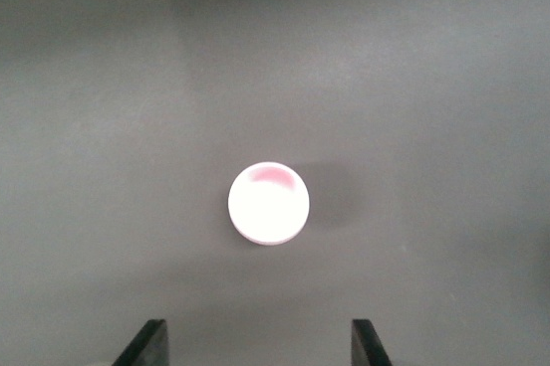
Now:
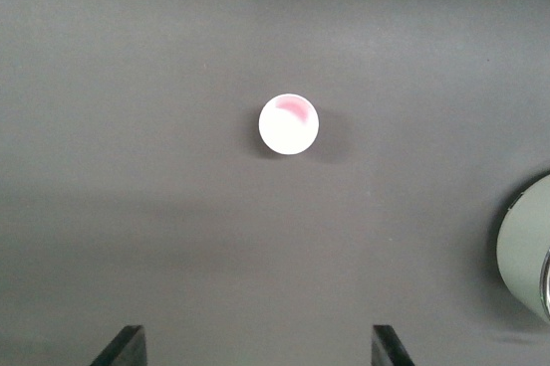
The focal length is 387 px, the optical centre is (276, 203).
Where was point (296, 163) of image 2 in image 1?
[300, 238]
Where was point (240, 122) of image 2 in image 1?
[216, 212]
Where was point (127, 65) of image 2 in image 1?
[64, 189]
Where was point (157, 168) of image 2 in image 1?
[136, 297]
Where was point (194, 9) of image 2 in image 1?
[120, 100]
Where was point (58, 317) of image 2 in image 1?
out of view
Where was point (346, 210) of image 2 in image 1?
[382, 276]
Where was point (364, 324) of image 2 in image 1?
out of view
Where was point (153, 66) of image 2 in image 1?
[94, 180]
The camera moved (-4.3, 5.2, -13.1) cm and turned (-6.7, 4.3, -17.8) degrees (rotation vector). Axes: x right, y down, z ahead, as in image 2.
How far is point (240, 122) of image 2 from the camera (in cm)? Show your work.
In image 1: (216, 212)
Lens distortion: small
Without the rotation = (216, 212) rotated by (6.7, -4.3, 17.8) degrees = (193, 143)
Disparity in x = 193 - 240 = -47 px
Pixels from centre = 193 - 276 = -83 px
Depth = (focal length * move right - pixels from centre * move ahead) / disparity = (387 * (-4.3) - (-83) * (-13.1)) / (-47) = (-1664.1 - 1087.3) / (-47) = -2751.4 / (-47) = 58.5 cm
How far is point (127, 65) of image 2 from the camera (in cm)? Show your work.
In image 1: (64, 189)
Lens distortion: small
Without the rotation = (64, 189) rotated by (6.7, -4.3, 17.8) degrees = (43, 69)
Disparity in x = 43 - 127 = -84 px
Pixels from centre = 43 - 276 = -233 px
Depth = (focal length * move right - pixels from centre * move ahead) / disparity = (387 * (-4.3) - (-233) * (-13.1)) / (-84) = (-1664.1 - 3052.3) / (-84) = -4716.4 / (-84) = 56.1 cm
